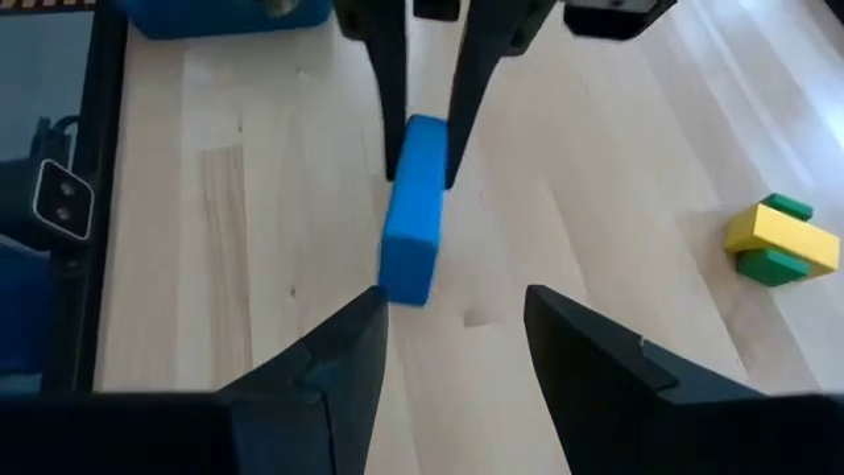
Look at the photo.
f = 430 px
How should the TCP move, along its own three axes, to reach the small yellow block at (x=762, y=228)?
right by 9.4 inches, down by 1.8 inches and forward by 7.6 inches

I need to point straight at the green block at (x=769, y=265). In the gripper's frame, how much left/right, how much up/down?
right by 9.5 inches and down by 2.7 inches

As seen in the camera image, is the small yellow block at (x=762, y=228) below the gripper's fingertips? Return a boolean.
false

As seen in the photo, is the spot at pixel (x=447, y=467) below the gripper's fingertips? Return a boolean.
true

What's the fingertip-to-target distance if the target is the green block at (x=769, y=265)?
12.2 inches

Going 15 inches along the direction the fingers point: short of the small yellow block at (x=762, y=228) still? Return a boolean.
false

